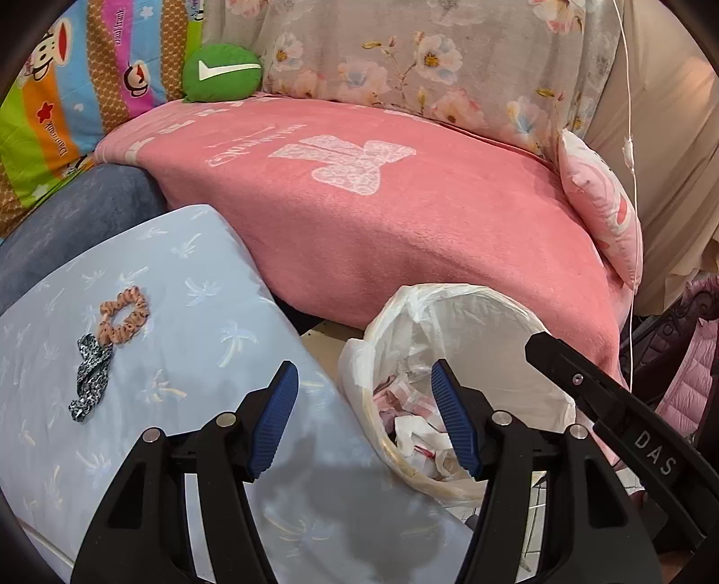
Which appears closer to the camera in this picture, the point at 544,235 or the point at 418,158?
the point at 544,235

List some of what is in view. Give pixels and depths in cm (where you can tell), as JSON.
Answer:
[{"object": "orange scrunchie", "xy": [124, 315]}, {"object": "pink pillow", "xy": [602, 211]}, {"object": "pink blanket", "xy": [383, 198], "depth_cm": 37.8}, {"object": "black-and-white scrunchie", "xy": [90, 377]}, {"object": "white plastic bag", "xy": [485, 323], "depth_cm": 34.5}, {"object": "green round pillow", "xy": [222, 71]}]

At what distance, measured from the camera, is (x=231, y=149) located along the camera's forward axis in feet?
1.426

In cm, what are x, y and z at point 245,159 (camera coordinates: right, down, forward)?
(-21.0, -23.4, 40.8)

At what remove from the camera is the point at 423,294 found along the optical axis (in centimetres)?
30.0

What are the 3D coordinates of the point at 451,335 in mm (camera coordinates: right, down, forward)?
(120, 58, 372)

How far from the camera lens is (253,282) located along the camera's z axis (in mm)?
296

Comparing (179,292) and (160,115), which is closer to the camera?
(179,292)

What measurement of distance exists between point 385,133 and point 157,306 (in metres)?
0.610

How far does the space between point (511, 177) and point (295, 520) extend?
0.718m

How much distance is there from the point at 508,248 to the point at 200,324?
40.2cm

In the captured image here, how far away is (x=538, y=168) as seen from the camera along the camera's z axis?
2.181 ft

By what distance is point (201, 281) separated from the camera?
0.282 metres

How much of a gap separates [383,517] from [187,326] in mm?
253

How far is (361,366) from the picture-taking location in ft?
0.746

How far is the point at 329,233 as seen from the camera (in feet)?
1.258

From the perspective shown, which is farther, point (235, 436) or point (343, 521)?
point (343, 521)

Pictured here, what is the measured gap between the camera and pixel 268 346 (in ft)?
0.810
